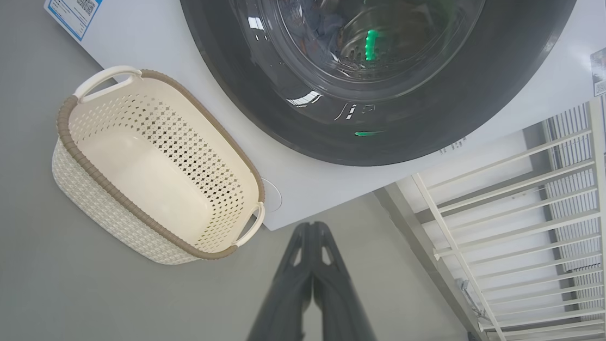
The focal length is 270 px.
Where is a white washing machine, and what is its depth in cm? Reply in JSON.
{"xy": [361, 84], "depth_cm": 41.4}
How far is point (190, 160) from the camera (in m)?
0.522
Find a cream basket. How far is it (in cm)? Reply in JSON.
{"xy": [156, 172], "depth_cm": 49.7}
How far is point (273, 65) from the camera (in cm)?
39.0
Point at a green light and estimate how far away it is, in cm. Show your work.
Location: (373, 34)
Opposite edges: (368, 60), (373, 29)
Size in pixels = sqrt((373 - 368)^2 + (60 - 29)^2) = 31 px
True size: about 4.5 cm
Depth = focal length * true size / size in pixels = 270 * 4.5 / 31 = 39.2 cm
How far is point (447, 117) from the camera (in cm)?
36.7
